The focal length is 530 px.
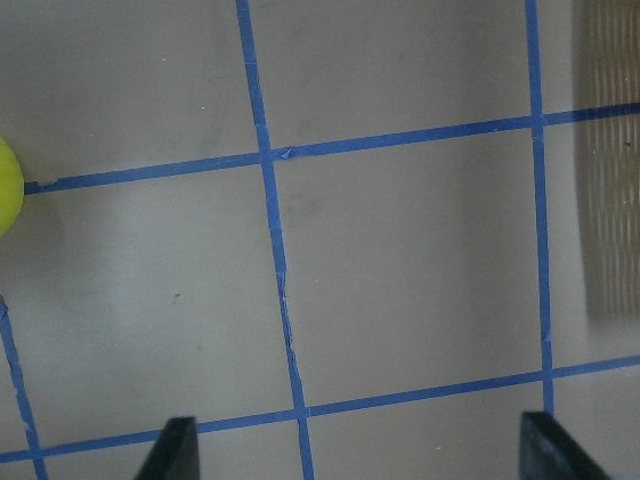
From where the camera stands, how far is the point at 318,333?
0.485m

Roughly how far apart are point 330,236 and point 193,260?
12.1cm

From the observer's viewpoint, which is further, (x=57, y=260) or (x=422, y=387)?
(x=422, y=387)

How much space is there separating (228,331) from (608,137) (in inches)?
14.92

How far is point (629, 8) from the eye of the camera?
0.448 meters

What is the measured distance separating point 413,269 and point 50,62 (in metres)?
0.350

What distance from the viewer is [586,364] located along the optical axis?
1.681 feet

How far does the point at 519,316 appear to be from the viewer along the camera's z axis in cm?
49.7

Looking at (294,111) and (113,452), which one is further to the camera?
(113,452)

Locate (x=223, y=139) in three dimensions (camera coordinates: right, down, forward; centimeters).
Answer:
(-8.1, -8.4, 44.4)

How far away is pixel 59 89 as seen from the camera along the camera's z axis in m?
0.426

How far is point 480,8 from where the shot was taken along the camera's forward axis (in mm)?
439

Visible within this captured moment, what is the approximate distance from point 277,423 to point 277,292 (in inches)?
5.05

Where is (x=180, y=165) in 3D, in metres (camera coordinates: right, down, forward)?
(-0.117, -0.062, 0.446)

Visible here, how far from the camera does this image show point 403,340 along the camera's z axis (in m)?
0.493

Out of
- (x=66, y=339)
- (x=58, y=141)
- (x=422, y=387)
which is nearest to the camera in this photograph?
(x=58, y=141)

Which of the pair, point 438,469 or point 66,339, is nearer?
point 66,339

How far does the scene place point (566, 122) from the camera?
46.4 cm

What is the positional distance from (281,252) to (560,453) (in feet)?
1.177

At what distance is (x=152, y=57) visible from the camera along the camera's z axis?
42.6 cm

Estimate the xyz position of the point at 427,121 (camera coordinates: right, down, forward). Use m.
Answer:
(0.092, -0.102, 0.454)

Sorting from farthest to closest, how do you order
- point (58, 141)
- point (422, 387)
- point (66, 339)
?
point (422, 387) → point (66, 339) → point (58, 141)

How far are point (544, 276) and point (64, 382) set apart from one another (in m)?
0.447
